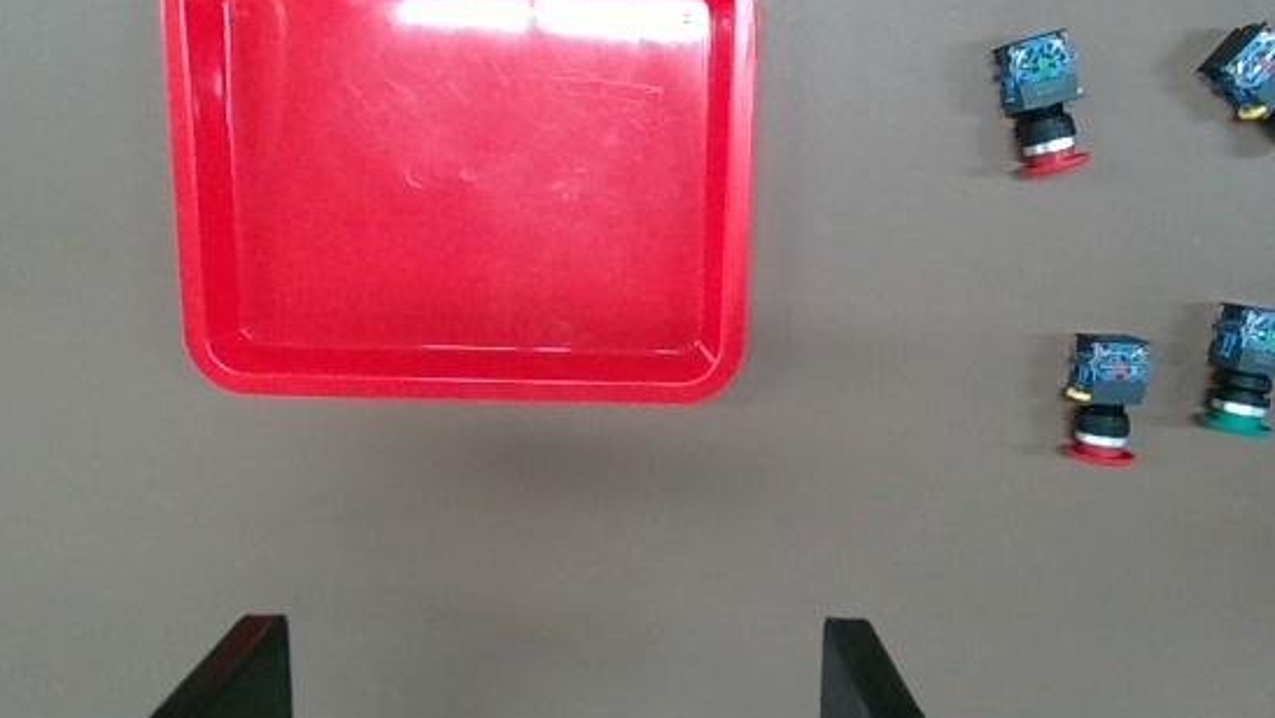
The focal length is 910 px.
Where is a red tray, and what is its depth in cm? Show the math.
Pixel: (460, 152)
Edge pixels: (173, 161), (748, 170)
Apparent span = sqrt((748 - 173)**2 + (170 - 161)**2) = 575 px
Real span ~ 32.8 cm
Distance = focal length * real span / apparent span = 910 * 32.8 / 575 = 51.9 cm
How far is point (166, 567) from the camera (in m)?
0.59
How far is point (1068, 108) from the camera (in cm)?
53.4
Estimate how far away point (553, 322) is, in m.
0.56
